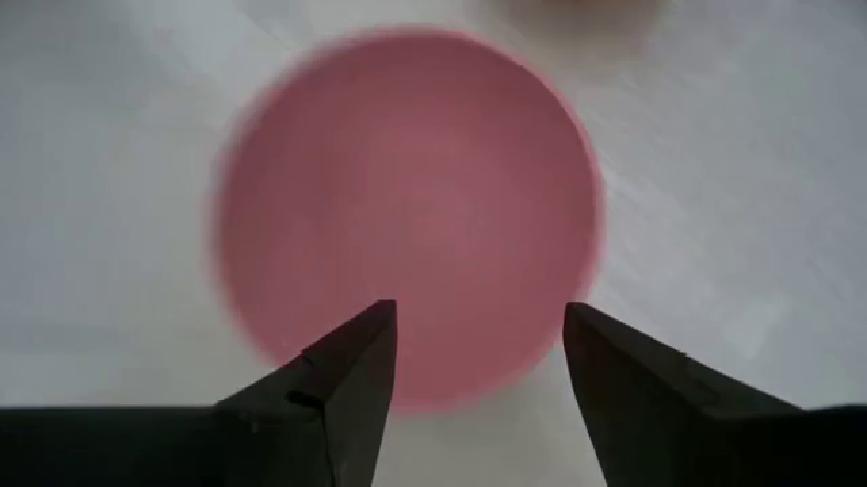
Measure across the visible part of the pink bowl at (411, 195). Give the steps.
Real size ≈ 16.1 cm
Opposite edges: (233, 149), (590, 281)
Size in pixels = √((590 - 233)² + (281 - 149)²) = 381 px
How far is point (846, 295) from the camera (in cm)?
22.3
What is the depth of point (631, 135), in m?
0.263
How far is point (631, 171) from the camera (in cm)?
25.8
